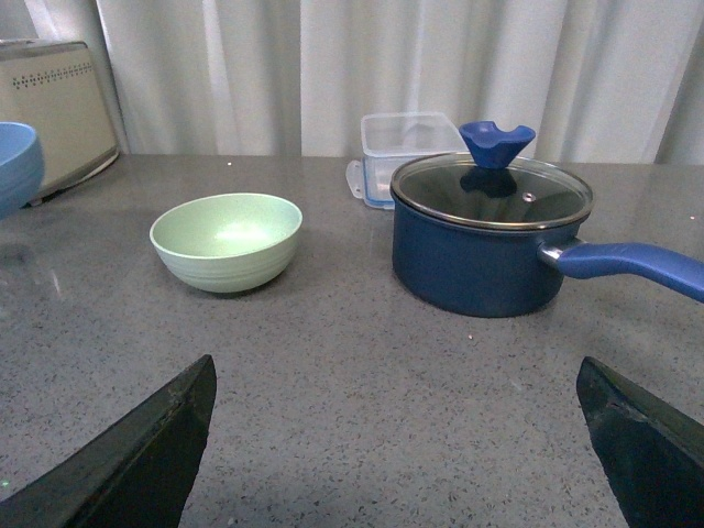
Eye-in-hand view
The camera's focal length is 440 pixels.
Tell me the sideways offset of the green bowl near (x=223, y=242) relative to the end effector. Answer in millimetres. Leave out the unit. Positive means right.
-141
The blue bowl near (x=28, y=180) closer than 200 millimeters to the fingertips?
No.
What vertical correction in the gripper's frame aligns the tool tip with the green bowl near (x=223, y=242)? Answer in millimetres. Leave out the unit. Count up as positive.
-131
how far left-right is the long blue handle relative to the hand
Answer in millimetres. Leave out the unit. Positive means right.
177
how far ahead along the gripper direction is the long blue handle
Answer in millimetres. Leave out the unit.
141
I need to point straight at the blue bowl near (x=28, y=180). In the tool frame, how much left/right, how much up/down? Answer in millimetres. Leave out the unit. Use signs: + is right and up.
(-287, -51)
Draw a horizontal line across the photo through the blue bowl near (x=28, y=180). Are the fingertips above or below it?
Below.
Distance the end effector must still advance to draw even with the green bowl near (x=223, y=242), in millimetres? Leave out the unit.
326
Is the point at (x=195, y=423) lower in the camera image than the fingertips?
Yes.
